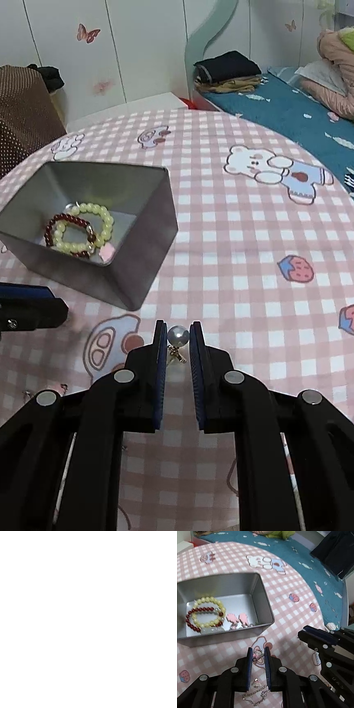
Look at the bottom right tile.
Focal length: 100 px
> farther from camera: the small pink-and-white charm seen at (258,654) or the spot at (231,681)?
small pink-and-white charm seen at (258,654)
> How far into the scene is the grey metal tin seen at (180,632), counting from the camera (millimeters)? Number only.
117
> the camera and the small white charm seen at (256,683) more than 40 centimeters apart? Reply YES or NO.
NO.
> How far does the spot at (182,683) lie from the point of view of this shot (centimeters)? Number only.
10.6
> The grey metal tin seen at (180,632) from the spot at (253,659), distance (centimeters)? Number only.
13.4
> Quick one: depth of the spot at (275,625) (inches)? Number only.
8.2
